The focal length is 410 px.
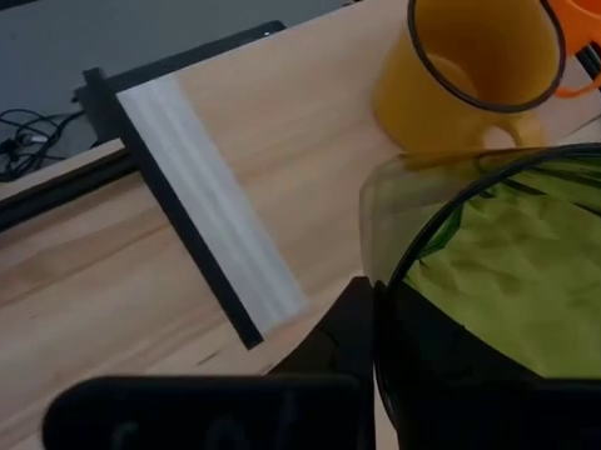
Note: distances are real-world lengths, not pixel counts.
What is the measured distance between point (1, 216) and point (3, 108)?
1055mm

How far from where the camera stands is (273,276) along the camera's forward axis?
0.28 m

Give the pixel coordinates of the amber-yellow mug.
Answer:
(477, 63)

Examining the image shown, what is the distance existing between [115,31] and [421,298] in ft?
5.09

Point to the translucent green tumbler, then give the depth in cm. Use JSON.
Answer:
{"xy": [565, 275], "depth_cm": 13.0}

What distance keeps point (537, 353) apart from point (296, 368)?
0.10m

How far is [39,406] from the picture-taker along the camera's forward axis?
377 mm

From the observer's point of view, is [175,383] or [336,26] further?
[336,26]

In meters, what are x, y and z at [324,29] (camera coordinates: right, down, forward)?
(0.021, -0.162, 0.335)

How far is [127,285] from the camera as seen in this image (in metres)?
0.41

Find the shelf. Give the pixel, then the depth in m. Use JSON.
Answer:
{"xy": [253, 150], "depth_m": 0.304}

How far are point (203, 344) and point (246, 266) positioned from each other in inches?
6.47

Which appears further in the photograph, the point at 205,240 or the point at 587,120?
the point at 587,120

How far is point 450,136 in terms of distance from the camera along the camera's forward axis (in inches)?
10.96

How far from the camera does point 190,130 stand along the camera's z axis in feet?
0.99

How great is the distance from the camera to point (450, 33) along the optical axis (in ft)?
0.98

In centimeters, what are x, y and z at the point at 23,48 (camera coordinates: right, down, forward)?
(-82.3, -52.9, 129.7)

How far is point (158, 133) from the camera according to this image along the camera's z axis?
0.30 metres

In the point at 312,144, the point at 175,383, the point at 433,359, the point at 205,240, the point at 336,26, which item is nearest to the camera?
the point at 175,383

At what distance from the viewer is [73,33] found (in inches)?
52.69
